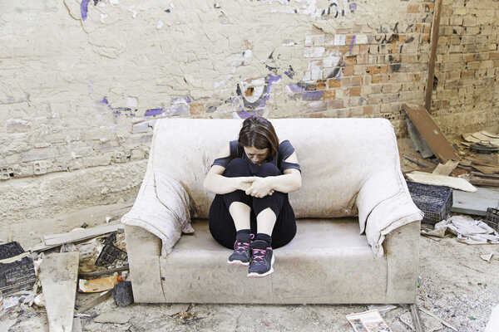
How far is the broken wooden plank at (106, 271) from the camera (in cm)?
294.3
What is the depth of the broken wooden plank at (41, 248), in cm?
329.9
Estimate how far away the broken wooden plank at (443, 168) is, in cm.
490.6
